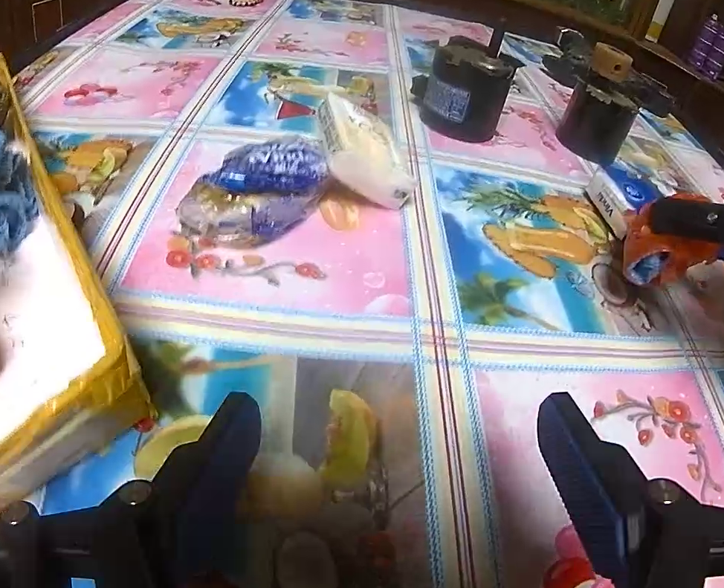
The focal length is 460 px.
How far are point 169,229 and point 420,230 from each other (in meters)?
0.127

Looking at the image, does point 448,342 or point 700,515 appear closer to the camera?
point 700,515

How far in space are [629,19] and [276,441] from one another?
1.642 meters

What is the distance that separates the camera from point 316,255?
0.692 ft

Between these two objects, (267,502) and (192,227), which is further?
(192,227)

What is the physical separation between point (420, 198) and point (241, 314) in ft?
0.411

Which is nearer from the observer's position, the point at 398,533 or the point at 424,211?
the point at 398,533

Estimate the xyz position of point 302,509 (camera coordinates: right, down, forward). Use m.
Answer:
(-0.020, 0.068, 0.133)

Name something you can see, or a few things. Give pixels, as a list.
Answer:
- yellow box [51,235]

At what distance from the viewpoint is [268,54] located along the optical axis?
0.377m

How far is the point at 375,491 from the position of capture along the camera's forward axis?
140 millimetres

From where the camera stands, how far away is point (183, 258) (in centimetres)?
19.7

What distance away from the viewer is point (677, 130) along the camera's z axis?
0.458 meters

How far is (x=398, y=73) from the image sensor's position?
384 millimetres

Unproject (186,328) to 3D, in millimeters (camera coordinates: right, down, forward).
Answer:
(-70, 14, 172)

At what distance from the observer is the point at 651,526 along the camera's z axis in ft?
0.203

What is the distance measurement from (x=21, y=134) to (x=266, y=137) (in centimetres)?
15.3

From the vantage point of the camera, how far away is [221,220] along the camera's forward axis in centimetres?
19.7
